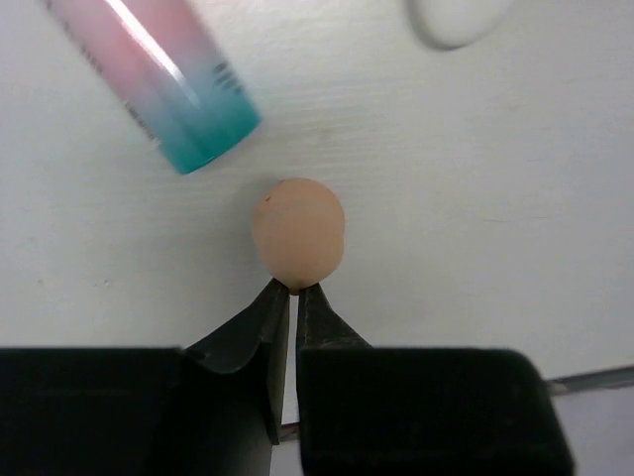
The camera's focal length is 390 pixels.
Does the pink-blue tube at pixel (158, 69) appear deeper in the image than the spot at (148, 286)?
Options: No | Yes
No
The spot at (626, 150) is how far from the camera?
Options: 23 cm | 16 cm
23 cm
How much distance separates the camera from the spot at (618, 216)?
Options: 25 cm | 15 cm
25 cm
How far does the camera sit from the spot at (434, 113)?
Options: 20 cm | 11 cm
20 cm
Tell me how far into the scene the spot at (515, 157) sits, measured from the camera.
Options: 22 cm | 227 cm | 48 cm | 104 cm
22 cm
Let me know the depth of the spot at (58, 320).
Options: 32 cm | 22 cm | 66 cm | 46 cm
22 cm
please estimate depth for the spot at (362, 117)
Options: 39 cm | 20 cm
20 cm
